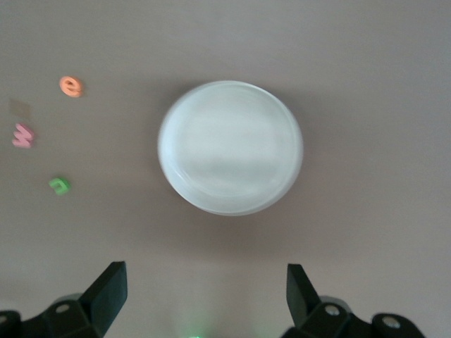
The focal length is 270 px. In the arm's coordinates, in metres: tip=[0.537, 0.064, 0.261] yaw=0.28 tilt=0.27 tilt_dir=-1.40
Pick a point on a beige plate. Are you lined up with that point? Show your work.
Beige plate: pixel (230, 147)
Where the gripper would land: (223, 144)
Error right in the picture ≈ 0.011 m
Error up in the picture ≈ -0.004 m
Picture right, in the arm's axes = (cos(yaw), sin(yaw)) = (cos(0.28), sin(0.28)) = (0.961, 0.276)
Picture up, in the arm's axes = (-sin(yaw), cos(yaw)) = (-0.276, 0.961)
Move = error right * picture right + error up * picture up = 0.011 * (0.961, 0.276) + (-0.004) * (-0.276, 0.961) = (0.012, -0.001) m
Target = tip + move = (0.537, 0.064) + (0.012, -0.001) = (0.549, 0.063) m
Length of the move = sqrt(0.012^2 + (-0.001)^2) = 0.012 m
Lined up (within 0.02 m)? 0.012 < 0.02, so yes
